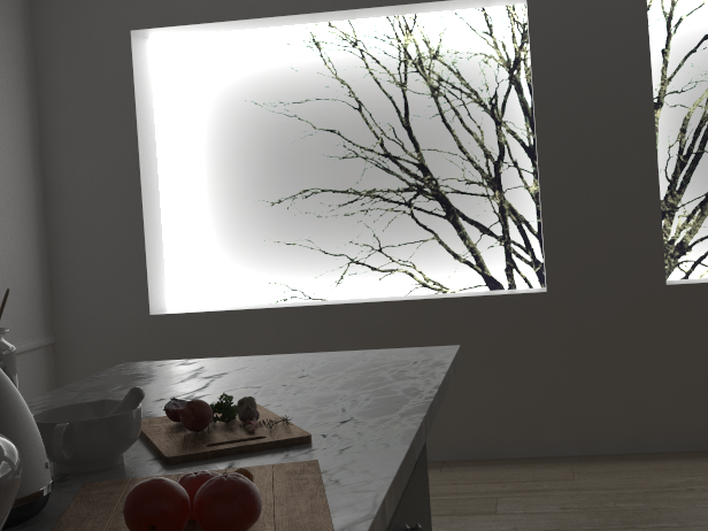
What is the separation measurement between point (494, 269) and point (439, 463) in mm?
945

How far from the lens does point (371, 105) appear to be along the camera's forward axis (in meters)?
4.75

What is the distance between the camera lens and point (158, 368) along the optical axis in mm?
2522

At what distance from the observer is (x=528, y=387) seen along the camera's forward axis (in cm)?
430

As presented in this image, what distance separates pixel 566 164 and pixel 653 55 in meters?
0.77

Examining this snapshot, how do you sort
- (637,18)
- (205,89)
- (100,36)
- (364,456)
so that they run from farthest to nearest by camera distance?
(205,89), (100,36), (637,18), (364,456)

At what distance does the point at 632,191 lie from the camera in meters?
4.18

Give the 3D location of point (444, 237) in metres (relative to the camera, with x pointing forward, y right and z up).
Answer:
(4.73, 0.42, 0.13)

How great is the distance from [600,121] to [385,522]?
324 centimetres

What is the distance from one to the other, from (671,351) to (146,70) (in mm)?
2629

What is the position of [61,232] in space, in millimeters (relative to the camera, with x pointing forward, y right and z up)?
(4614, -1302, 149)

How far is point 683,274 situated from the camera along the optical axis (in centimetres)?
455

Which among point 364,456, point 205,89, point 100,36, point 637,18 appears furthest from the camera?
point 205,89

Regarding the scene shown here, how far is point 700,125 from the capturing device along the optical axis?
14.8 ft

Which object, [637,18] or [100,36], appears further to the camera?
[100,36]

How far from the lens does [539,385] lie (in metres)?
4.29

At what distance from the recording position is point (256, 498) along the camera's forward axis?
3.36ft

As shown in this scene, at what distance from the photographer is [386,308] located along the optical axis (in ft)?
14.4

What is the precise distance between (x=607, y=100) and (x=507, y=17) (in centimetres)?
73

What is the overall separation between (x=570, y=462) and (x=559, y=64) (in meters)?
1.64

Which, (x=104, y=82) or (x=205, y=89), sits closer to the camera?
(x=104, y=82)

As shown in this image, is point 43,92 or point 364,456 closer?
point 364,456

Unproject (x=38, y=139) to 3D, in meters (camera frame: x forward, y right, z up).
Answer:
(4.59, -1.40, 0.56)
